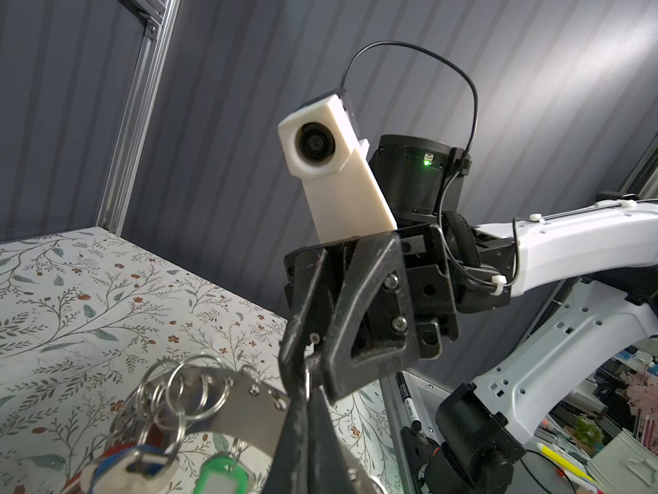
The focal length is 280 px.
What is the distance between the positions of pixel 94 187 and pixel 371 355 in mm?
727

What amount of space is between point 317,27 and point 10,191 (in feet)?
2.052

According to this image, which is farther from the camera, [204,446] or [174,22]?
[174,22]

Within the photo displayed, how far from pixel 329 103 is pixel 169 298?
19.35 inches

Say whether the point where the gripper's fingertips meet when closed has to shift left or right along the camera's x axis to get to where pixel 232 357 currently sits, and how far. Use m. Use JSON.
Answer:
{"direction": "left", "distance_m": 0.150}

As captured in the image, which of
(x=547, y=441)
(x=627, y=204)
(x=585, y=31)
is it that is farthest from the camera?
(x=547, y=441)

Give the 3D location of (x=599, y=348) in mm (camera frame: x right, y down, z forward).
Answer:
(298, 105, 335)

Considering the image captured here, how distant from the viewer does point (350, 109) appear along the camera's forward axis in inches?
5.80

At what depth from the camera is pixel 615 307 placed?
1.096ft

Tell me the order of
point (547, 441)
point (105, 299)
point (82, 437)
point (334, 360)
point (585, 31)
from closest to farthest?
point (334, 360)
point (82, 437)
point (105, 299)
point (585, 31)
point (547, 441)

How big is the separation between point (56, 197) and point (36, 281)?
211 millimetres

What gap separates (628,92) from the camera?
0.582 metres

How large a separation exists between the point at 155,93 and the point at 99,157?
0.182 meters

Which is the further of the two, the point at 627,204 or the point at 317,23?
the point at 317,23

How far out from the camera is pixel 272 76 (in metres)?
0.585

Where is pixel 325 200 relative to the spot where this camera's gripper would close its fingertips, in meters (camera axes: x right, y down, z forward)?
(0.006, -0.077, 0.073)

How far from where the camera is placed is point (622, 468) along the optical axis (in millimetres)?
619

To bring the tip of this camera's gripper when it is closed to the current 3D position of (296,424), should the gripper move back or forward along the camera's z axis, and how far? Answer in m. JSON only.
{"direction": "back", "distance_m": 0.018}

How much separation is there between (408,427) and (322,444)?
0.503 meters

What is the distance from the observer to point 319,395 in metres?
0.088

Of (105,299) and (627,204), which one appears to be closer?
(627,204)

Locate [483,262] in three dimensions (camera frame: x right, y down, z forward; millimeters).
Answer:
(134, 12, 256)

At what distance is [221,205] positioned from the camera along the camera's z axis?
640mm

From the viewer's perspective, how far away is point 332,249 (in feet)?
0.549

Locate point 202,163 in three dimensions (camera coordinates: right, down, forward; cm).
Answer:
(-29.6, -18.2, 62.3)

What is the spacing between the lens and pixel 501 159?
1.994 ft

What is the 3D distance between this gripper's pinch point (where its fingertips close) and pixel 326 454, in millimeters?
29
